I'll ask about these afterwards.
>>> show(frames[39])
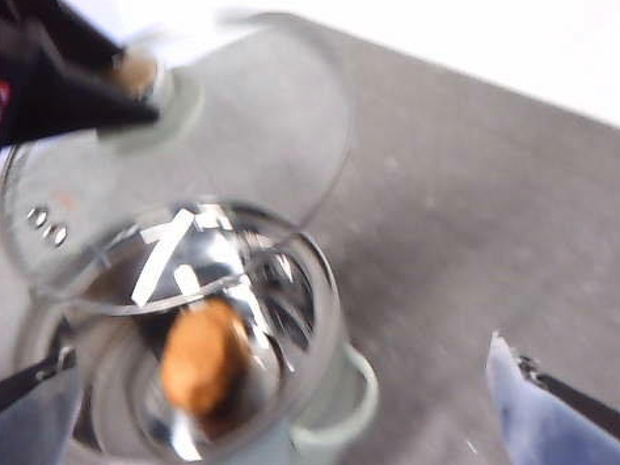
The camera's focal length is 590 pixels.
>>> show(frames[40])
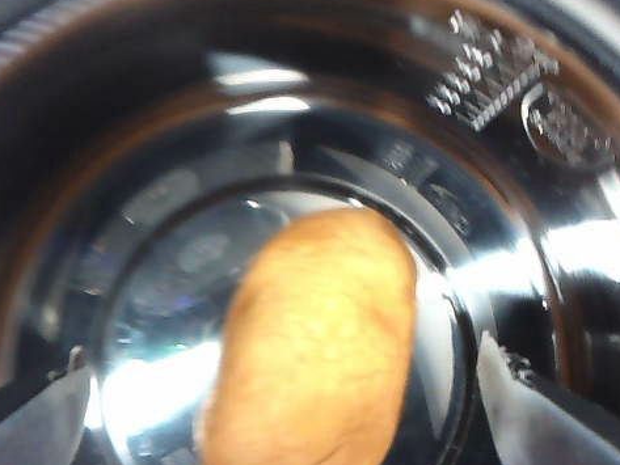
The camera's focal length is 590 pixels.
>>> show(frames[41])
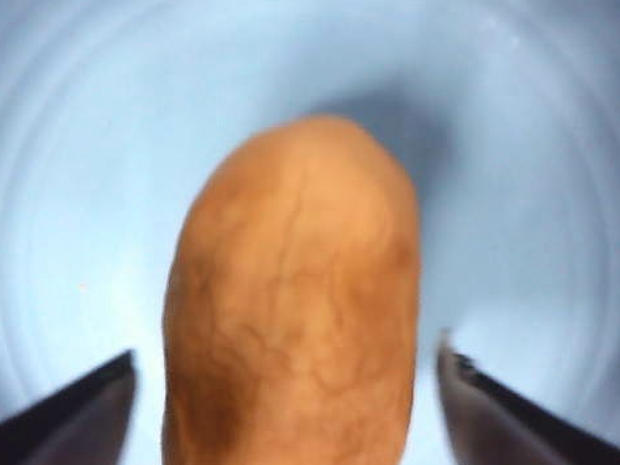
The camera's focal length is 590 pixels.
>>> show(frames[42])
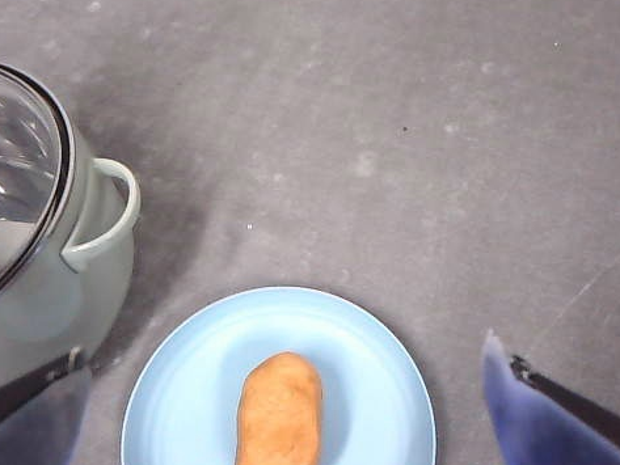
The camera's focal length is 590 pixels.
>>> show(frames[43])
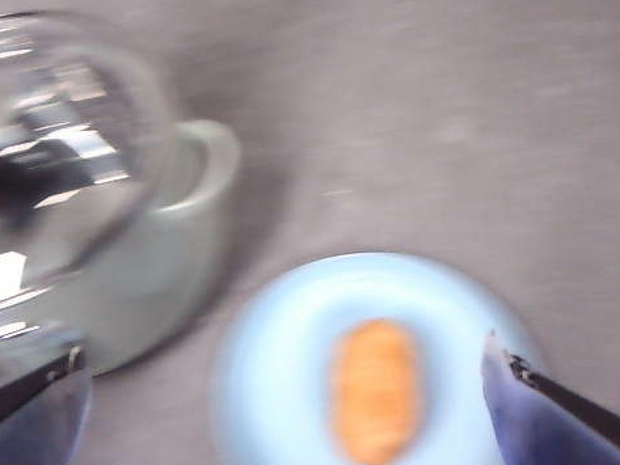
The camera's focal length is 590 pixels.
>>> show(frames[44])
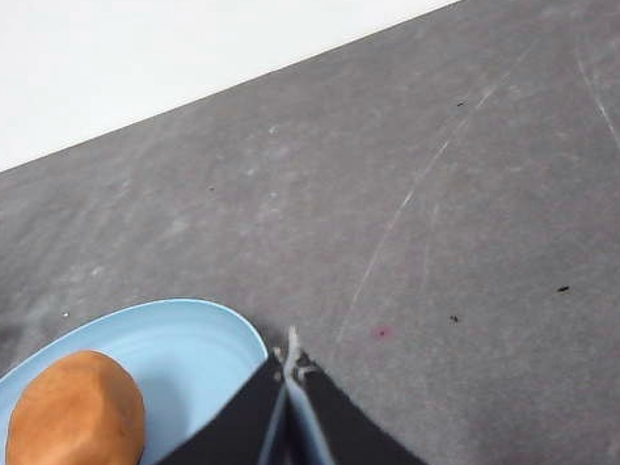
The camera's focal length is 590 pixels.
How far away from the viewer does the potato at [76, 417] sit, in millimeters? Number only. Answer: 244
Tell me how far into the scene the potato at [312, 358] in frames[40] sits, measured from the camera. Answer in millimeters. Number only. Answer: 140
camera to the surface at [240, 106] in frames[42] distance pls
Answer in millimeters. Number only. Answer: 554
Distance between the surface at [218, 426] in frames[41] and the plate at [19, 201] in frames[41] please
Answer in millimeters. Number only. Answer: 89
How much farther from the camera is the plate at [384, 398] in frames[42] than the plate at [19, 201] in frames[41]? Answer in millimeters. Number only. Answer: 242
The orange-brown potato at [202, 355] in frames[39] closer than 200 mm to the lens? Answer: No
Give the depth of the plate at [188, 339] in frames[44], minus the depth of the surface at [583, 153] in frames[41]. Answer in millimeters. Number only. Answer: 197
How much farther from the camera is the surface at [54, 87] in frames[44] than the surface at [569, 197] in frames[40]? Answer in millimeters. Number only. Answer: 598
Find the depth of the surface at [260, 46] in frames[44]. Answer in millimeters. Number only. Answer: 729
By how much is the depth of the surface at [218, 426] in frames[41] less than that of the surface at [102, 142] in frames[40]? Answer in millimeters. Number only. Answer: 67
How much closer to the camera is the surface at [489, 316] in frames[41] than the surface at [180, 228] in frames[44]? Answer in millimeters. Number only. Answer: 326
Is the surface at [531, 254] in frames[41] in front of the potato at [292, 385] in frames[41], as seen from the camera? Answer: No
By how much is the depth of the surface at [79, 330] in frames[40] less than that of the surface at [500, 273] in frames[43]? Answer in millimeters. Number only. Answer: 223
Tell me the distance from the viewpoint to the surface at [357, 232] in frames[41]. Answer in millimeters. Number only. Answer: 104
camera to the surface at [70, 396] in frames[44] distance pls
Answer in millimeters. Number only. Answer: 254
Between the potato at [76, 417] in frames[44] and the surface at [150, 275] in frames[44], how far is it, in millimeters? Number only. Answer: 196
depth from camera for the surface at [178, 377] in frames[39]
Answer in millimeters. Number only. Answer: 427
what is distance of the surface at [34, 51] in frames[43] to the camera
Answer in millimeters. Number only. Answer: 414
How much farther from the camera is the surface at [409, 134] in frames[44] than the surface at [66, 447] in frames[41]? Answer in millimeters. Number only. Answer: 378
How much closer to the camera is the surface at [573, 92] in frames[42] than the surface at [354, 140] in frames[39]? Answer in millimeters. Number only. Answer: 207
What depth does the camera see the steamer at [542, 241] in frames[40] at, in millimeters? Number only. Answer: 181
